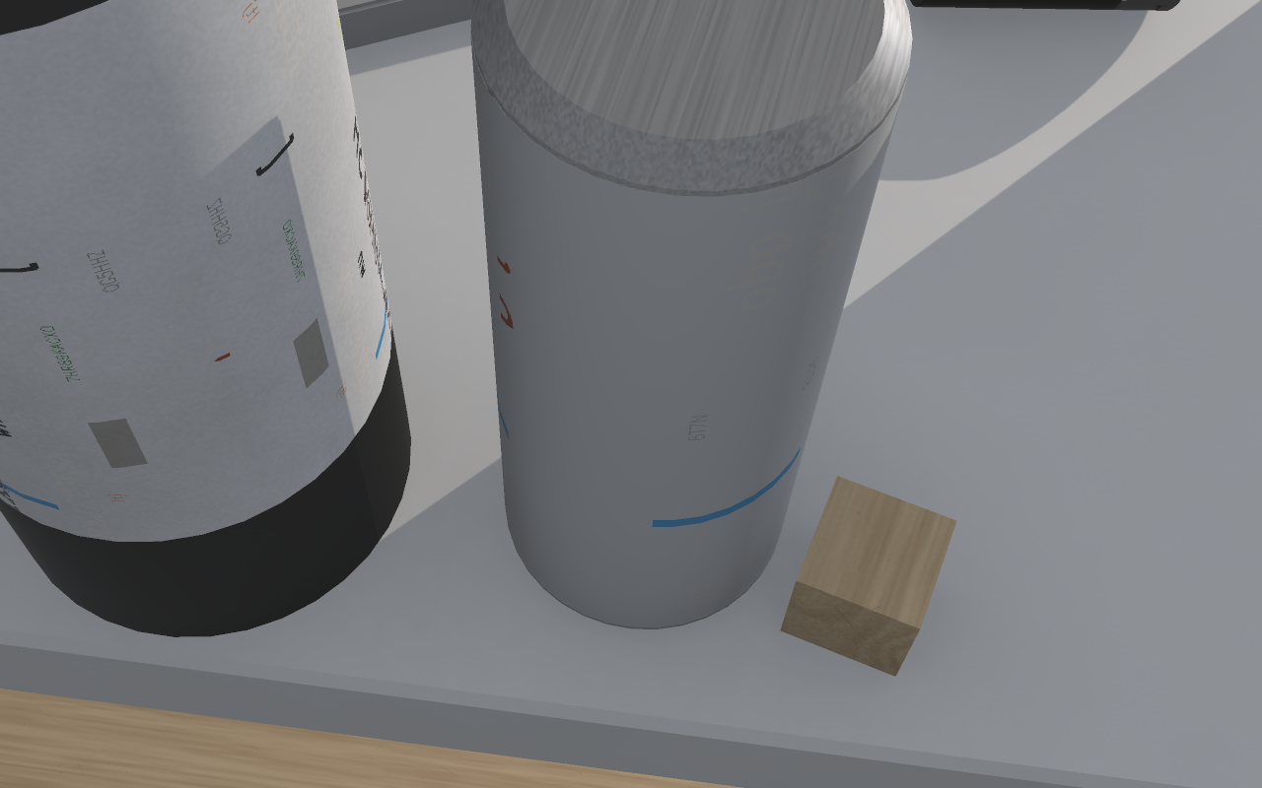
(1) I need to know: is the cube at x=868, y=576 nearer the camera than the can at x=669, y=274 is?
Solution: No.
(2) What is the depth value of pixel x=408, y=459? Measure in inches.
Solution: 11.6 inches.
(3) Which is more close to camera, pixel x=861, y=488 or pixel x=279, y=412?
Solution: Pixel x=279, y=412.
